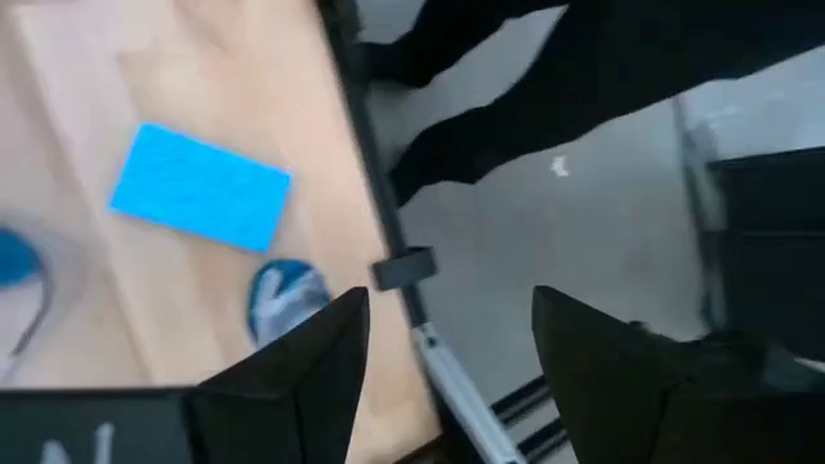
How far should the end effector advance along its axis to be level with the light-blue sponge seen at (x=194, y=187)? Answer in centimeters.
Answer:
About 18.9cm
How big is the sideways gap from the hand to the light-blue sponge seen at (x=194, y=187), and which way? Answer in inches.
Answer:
Left 6.6in
